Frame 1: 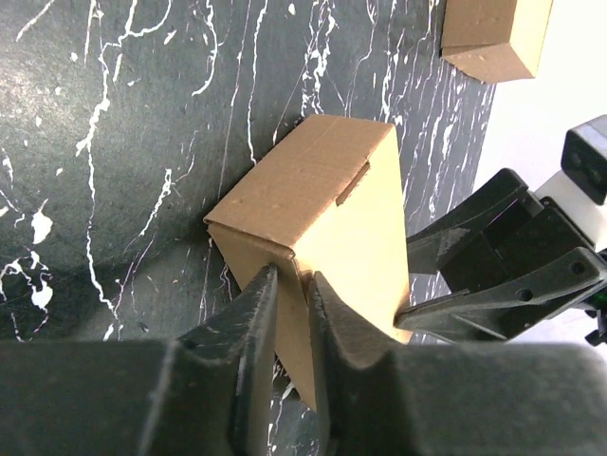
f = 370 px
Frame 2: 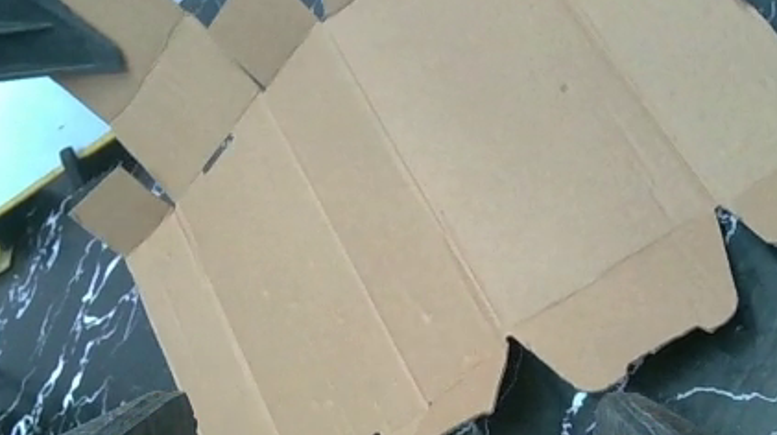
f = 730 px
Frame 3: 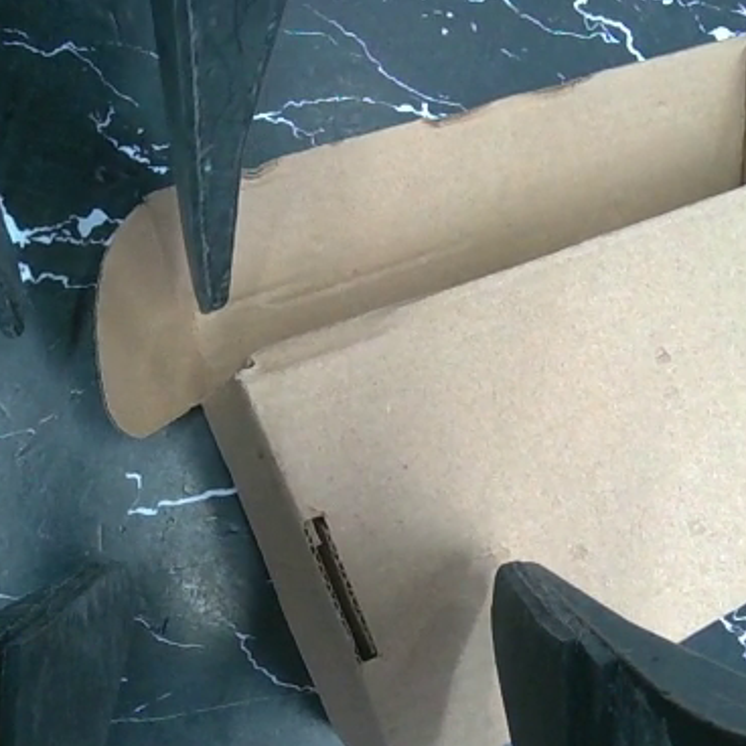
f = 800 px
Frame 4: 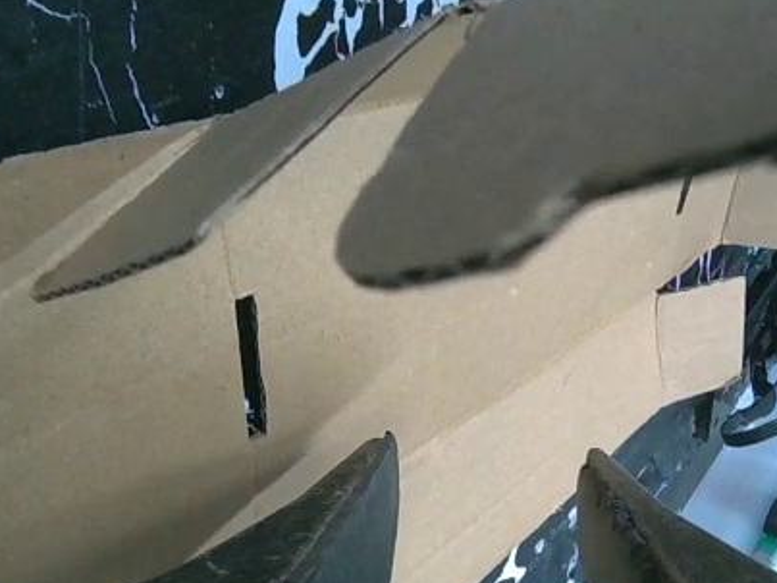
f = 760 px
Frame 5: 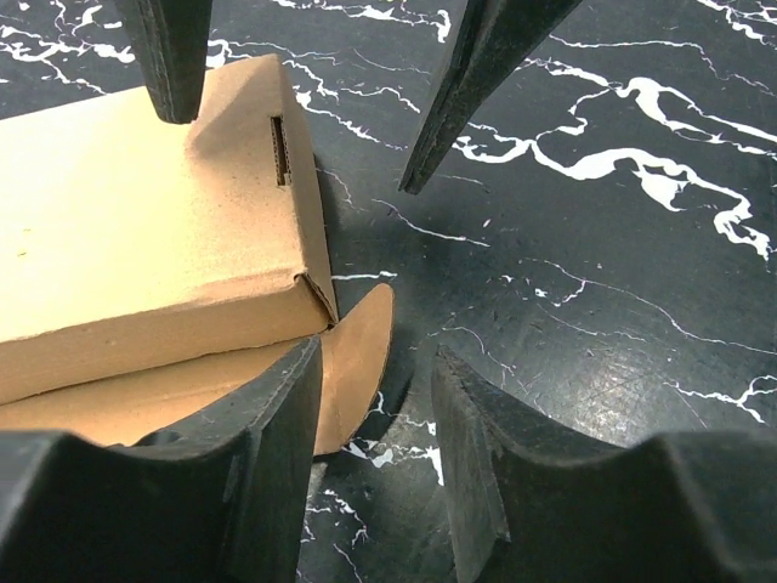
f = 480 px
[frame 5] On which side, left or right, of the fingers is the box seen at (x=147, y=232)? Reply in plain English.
The box seen at (x=147, y=232) is positioned to the gripper's left.

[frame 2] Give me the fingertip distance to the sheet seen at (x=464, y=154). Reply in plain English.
The straight-line distance between the gripper tips and the sheet seen at (x=464, y=154) is 7.4 in.

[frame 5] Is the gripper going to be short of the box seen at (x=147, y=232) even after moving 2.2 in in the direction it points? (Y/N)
N

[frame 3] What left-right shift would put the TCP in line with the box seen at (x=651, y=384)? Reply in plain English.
To line the gripper up with the box seen at (x=651, y=384), it needs to move 2.9 in to the right.

